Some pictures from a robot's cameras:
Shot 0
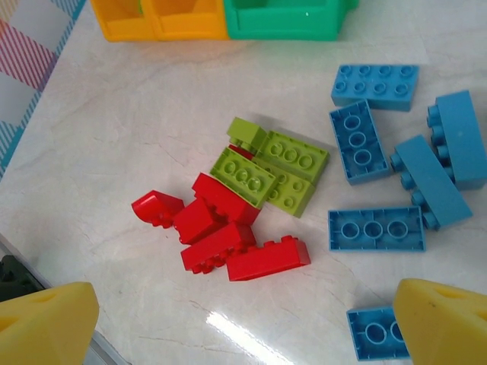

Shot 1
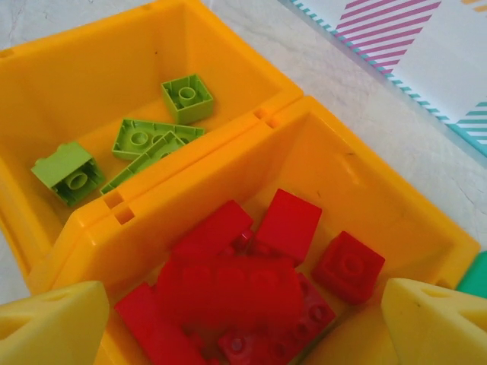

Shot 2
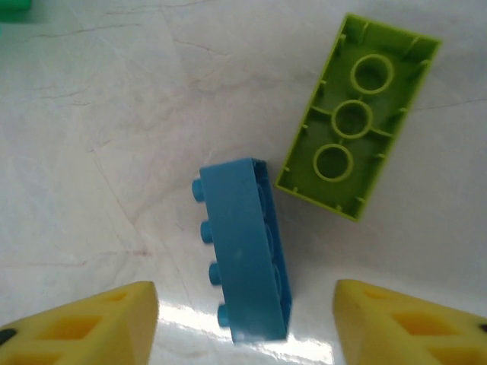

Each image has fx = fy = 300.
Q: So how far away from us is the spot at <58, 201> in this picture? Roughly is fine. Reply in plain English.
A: From where the picture was taken, the spot at <58, 201> is about 156mm away.
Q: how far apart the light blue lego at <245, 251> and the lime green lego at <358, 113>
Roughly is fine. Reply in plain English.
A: distance from the light blue lego at <245, 251> to the lime green lego at <358, 113> is roughly 62mm
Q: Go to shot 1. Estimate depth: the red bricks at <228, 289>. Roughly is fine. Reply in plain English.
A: The distance from the camera to the red bricks at <228, 289> is 158mm.
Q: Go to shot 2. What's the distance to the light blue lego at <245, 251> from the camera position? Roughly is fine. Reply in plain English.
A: The light blue lego at <245, 251> sits 101mm from the camera.
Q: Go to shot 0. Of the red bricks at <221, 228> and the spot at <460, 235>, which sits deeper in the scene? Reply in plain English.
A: Between the red bricks at <221, 228> and the spot at <460, 235>, the more distant from the lens is the red bricks at <221, 228>.
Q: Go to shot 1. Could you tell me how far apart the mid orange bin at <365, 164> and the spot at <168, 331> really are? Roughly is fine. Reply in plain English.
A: The mid orange bin at <365, 164> and the spot at <168, 331> are 133mm apart.
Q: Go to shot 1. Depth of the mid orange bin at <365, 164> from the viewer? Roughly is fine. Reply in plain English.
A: The mid orange bin at <365, 164> lies at roughly 160mm from the camera.
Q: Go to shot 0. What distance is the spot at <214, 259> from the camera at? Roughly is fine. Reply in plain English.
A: Along the camera's viewing axis, the spot at <214, 259> is 270mm out.
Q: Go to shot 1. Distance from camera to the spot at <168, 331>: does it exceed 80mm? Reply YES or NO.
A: YES.
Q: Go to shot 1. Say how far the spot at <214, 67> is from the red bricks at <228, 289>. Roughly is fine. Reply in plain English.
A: As the crow flies, the spot at <214, 67> to the red bricks at <228, 289> is 155mm.
